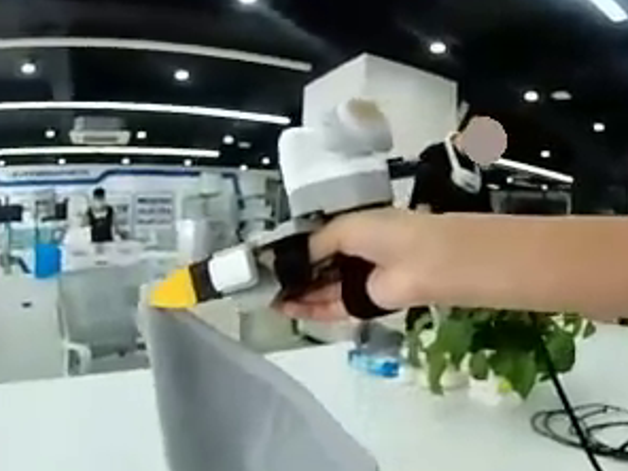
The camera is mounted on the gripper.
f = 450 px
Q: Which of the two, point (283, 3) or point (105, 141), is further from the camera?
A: Between point (283, 3) and point (105, 141), the greater distance from the camera belongs to point (105, 141).
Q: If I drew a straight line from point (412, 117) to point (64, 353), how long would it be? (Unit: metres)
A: Measured in 3D, the distance from point (412, 117) to point (64, 353) is 3.19 m.
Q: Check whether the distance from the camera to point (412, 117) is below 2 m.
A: no
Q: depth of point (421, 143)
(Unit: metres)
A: The scene depth at point (421, 143) is 3.79 m.
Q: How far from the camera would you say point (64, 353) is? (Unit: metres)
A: Relative to the camera, point (64, 353) sits at a depth of 1.98 m.
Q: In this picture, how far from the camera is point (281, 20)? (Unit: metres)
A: Along the camera's viewing axis, point (281, 20) is 3.44 m out.
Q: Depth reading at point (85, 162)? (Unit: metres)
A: The z-distance from the camera to point (85, 162) is 5.54 m.
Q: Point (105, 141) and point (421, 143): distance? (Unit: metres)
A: Taking depth into account, point (105, 141) and point (421, 143) are 4.24 m apart.
